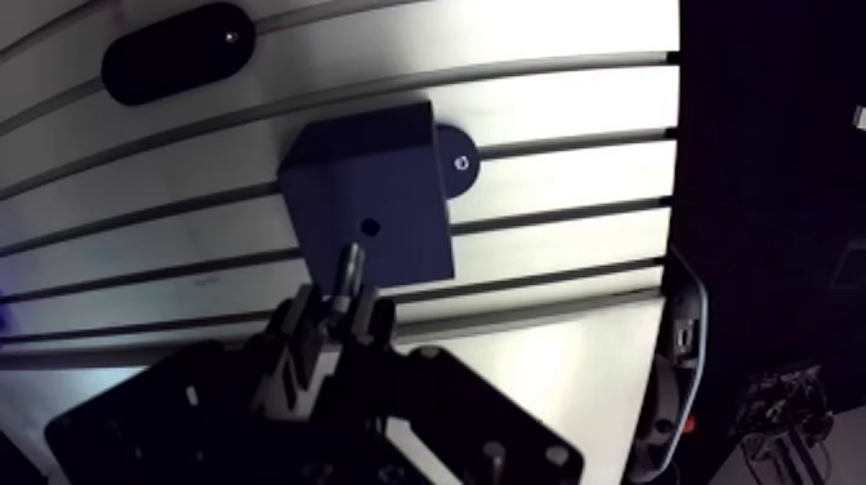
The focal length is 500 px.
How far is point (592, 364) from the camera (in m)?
0.380
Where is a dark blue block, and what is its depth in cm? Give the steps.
Position in the image: (358, 177)
Edges: (290, 213), (442, 189)
Apparent size = √((442 − 290)² + (213 − 189)²) = 154 px
True size ≈ 7.4 cm
Depth = focal length × true size / apparent size = 500 × 7.4 / 154 = 24.0 cm
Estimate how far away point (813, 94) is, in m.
1.188
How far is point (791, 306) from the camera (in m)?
1.686
